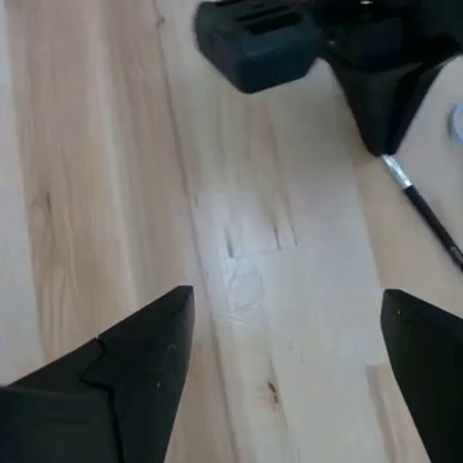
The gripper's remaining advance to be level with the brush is fourteen centimetres.
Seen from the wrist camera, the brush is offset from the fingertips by ten centimetres right.
